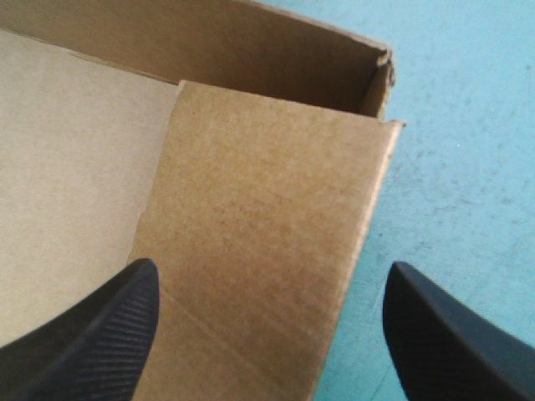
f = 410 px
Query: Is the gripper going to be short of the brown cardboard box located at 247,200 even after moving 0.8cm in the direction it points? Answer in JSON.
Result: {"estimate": true}
